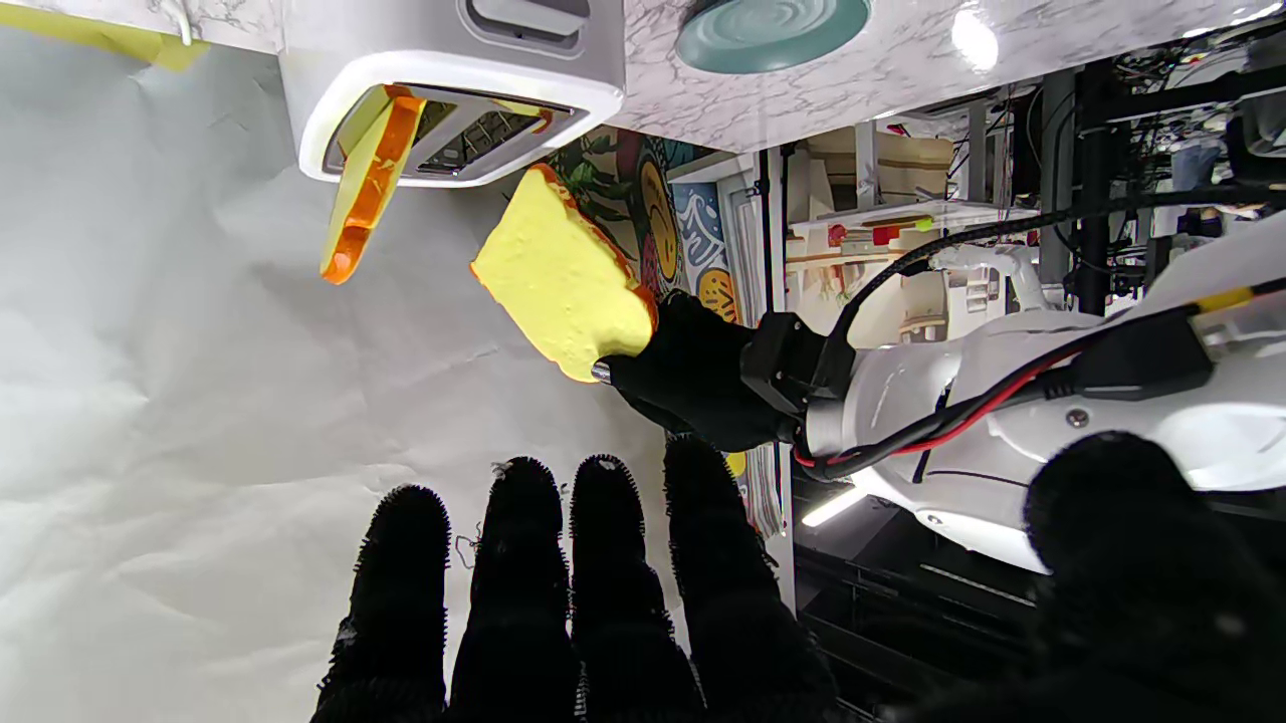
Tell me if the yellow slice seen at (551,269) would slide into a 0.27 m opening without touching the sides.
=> Yes
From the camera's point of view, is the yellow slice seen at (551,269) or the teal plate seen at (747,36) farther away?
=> teal plate
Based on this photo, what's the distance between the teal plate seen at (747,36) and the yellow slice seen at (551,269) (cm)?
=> 38.5
